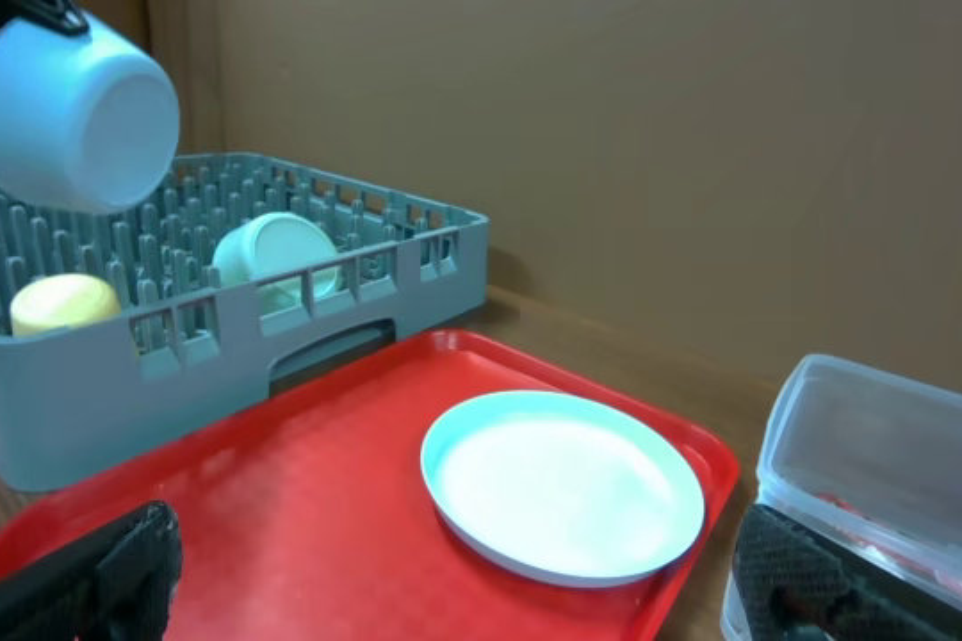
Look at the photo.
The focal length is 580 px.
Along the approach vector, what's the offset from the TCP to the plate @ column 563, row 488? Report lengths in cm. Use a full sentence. The approach-axis offset between the TCP and the plate @ column 563, row 488 is 23.5 cm.
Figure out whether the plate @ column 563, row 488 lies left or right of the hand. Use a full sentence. Compared with the jaws, the plate @ column 563, row 488 is off to the right.
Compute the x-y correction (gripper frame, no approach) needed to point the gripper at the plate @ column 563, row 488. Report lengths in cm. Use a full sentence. The alignment correction needed for the plate @ column 563, row 488 in the gripper's own frame is 7.0 cm to the right and 19.5 cm down.
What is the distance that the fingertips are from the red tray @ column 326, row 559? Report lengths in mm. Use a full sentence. Measured from the fingertips, the red tray @ column 326, row 559 is 257 mm away.
